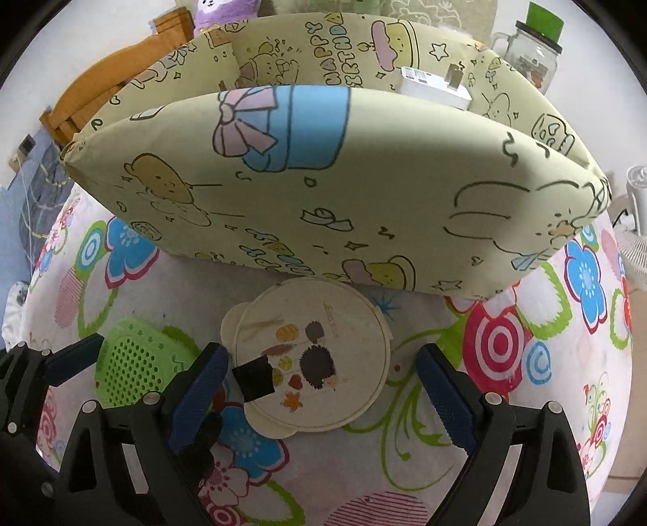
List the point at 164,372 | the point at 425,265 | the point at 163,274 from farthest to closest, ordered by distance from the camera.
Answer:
the point at 163,274, the point at 164,372, the point at 425,265

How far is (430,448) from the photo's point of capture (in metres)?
0.091

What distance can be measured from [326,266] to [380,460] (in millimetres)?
94

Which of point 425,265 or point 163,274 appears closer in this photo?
point 425,265

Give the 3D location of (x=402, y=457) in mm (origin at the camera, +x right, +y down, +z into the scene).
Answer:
(38, 85, 91)

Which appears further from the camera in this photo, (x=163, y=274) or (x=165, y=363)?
(x=163, y=274)

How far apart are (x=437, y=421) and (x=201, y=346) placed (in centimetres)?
12.4

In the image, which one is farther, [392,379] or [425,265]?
[392,379]

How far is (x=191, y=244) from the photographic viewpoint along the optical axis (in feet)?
0.353

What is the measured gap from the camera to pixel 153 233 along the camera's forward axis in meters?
0.103

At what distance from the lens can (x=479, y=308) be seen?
0.116m

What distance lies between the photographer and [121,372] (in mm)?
106

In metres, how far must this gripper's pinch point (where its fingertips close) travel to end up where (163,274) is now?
0.105

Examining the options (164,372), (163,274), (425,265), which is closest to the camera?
(425,265)

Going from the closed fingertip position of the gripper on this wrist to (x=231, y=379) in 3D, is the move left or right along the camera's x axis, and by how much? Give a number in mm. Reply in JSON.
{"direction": "left", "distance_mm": 45}

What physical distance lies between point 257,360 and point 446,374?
0.272 feet

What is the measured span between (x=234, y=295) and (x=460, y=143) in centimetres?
11.8

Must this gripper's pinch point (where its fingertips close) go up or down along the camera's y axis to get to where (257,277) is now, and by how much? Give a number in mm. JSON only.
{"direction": "up", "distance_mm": 36}

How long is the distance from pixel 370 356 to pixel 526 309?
0.336ft

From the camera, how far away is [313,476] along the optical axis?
0.089m

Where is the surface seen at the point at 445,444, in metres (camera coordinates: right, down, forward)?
(0.061, 0.083, 0.092)

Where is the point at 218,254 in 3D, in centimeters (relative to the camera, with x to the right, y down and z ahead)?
(-5.1, -1.1, 11.6)

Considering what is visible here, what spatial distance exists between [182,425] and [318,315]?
0.076 meters

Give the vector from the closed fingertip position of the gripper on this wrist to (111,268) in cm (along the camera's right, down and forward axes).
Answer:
(-15.7, -4.2, 0.6)

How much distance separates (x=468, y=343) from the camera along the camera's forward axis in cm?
11.0

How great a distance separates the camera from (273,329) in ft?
0.374

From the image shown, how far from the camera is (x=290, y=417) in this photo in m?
0.100
